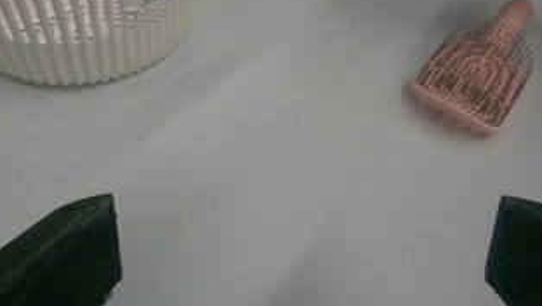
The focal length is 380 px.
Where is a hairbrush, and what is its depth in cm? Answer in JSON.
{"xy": [468, 84], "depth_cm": 28.6}
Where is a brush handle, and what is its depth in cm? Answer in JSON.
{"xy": [516, 11], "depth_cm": 36.8}
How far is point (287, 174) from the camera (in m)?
0.22
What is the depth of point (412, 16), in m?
0.37
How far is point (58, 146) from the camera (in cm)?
20.1
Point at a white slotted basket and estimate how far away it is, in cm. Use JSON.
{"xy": [46, 25], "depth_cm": 19.2}
